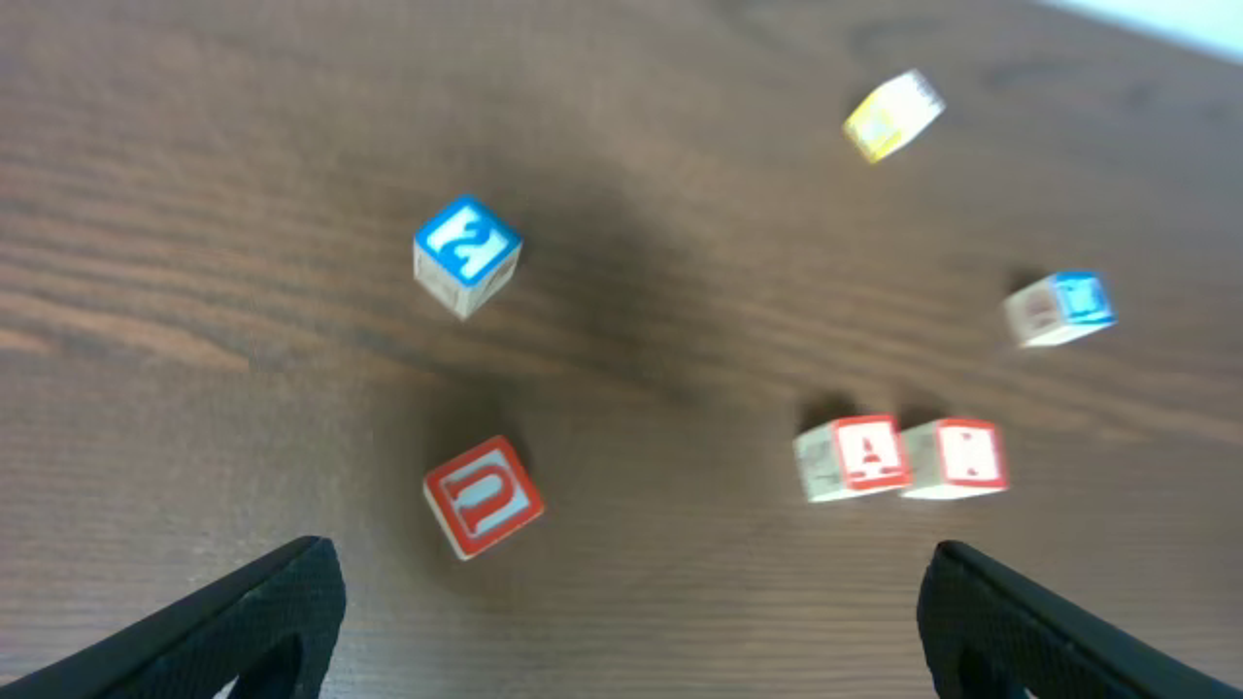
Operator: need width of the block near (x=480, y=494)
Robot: 3.1 cm
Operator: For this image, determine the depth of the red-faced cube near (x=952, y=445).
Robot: 27.1 cm
